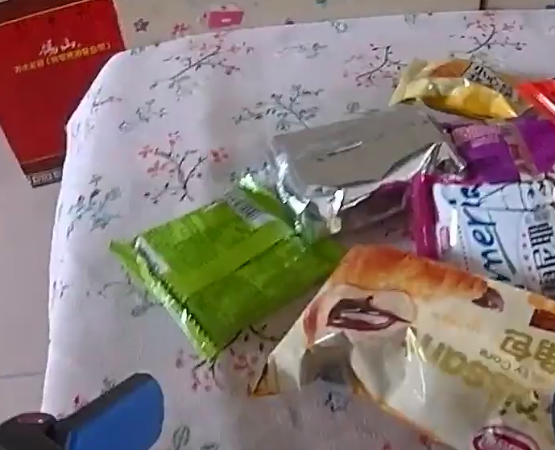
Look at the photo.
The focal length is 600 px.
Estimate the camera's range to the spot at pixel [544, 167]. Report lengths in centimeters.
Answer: Around 25.5 centimeters.
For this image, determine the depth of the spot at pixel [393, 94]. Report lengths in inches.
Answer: Around 13.9 inches.
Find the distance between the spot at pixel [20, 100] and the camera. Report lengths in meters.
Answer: About 0.634 meters from the camera.
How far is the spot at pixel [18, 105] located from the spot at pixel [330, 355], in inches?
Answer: 22.5 inches or so.
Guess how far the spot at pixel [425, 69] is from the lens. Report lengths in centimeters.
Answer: Estimated at 33.4 centimeters.
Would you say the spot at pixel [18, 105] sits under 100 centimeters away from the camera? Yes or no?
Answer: yes
